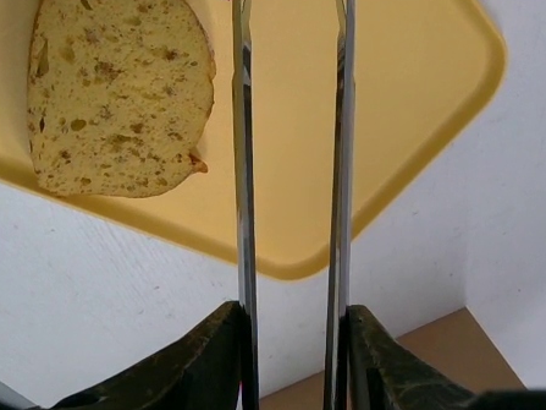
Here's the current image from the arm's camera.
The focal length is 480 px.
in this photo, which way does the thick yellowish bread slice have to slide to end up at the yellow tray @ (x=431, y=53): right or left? right
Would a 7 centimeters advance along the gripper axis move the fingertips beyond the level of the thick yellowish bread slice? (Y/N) N
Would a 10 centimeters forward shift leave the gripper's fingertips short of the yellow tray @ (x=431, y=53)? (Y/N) Y
